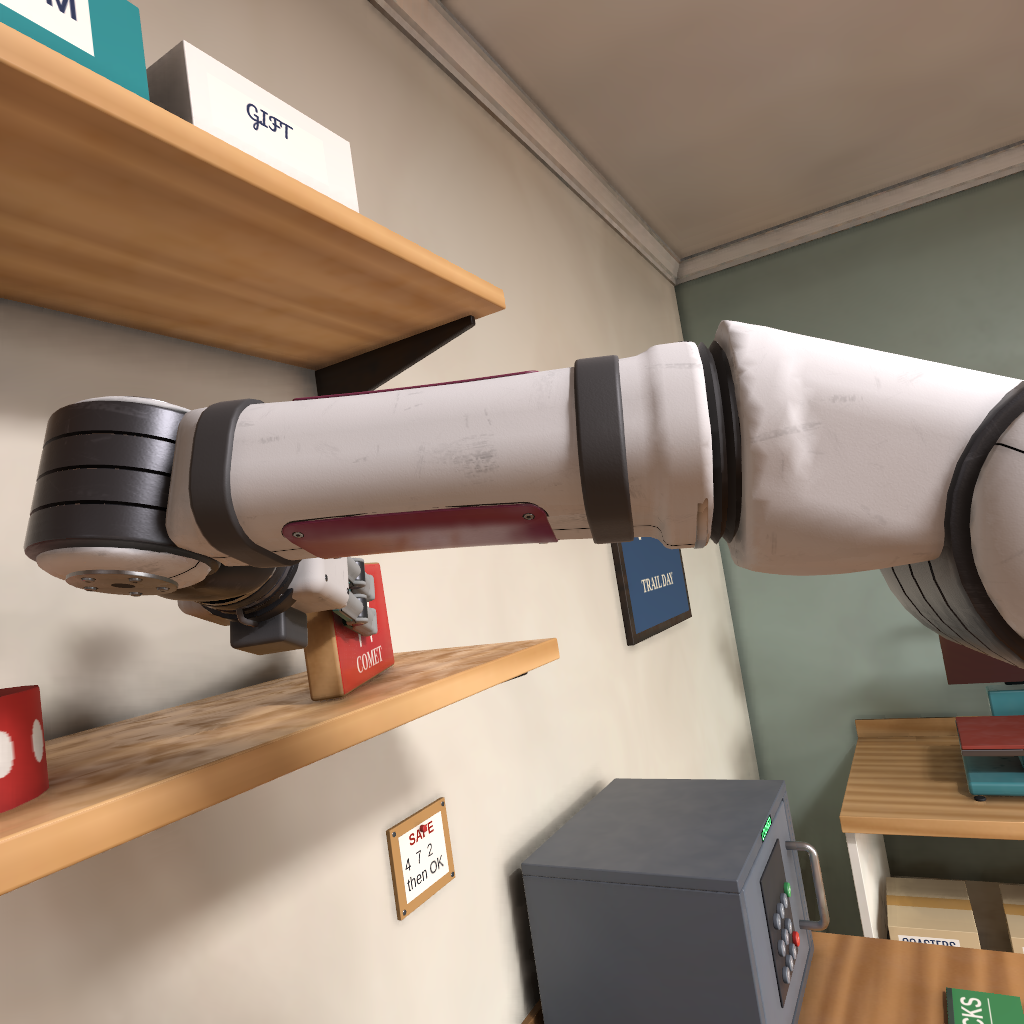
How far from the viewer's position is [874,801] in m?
1.60

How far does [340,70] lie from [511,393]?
2.968 feet

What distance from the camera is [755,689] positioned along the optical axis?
222.6cm

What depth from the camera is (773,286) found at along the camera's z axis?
219.6 cm

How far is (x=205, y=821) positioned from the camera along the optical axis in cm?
59.5

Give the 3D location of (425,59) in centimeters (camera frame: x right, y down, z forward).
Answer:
(-13.8, -72.2, 114.5)

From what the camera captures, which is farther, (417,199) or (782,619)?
(782,619)

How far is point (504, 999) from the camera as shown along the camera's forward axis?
906 mm

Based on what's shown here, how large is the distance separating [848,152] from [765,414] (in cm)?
193.7

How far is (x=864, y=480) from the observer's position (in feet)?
0.73

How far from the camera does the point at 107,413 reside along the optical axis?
0.28 m

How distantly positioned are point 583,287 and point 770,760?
1538 mm

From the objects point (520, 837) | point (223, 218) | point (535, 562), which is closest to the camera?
point (223, 218)

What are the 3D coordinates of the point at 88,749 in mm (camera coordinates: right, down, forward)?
(-257, 144, 435)

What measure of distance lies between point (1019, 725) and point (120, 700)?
5.987ft

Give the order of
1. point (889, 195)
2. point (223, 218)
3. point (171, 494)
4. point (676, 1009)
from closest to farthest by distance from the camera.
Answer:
point (171, 494) → point (223, 218) → point (676, 1009) → point (889, 195)

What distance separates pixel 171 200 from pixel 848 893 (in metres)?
2.43

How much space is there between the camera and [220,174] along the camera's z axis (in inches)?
16.38

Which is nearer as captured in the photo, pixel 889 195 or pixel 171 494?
pixel 171 494

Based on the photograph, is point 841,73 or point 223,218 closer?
point 223,218

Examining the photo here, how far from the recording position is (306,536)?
0.26m

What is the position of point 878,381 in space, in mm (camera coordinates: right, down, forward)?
(114, -41, 224)

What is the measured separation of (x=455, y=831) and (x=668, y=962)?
11.37 inches
